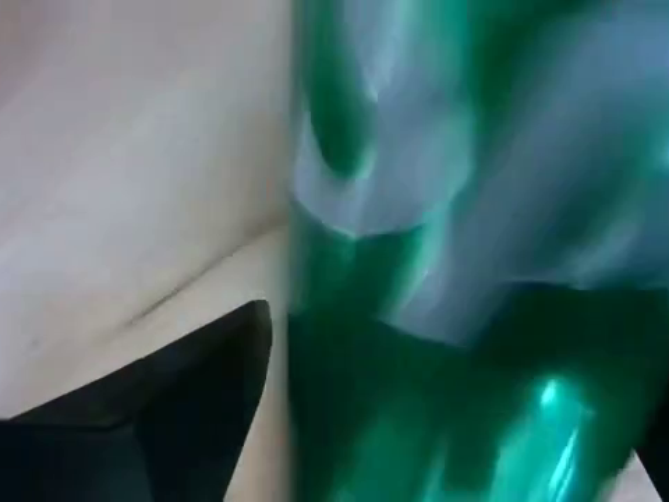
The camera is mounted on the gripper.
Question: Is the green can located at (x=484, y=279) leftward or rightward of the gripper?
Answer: right

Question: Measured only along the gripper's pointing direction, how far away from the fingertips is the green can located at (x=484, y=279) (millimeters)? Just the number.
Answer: 6

